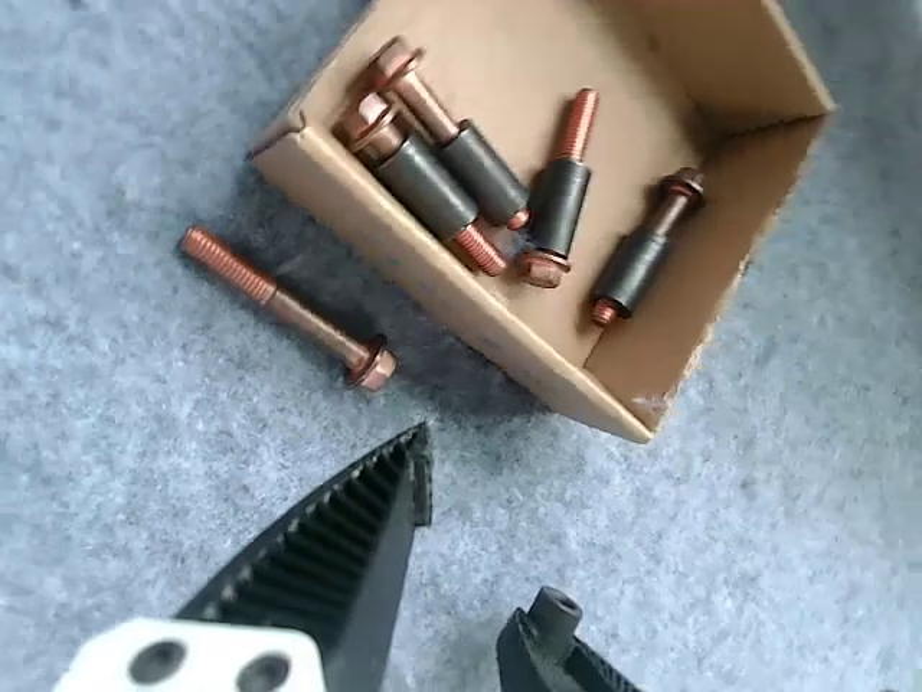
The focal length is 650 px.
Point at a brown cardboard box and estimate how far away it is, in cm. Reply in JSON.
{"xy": [504, 339], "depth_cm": 19.8}
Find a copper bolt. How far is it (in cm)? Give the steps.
Position in the image: (281, 303)
Edge pixels: (193, 226), (389, 375)
Span in the image = √((389 − 193)² + (375 − 226)²) = 246 px
Actual span ≈ 7.3 cm
Depth = focal length × actual span ÷ span in the image = 650 × 7.3 ÷ 246 = 19.3 cm
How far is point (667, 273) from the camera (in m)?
0.263
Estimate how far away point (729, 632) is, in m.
0.327
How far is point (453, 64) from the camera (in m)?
0.223
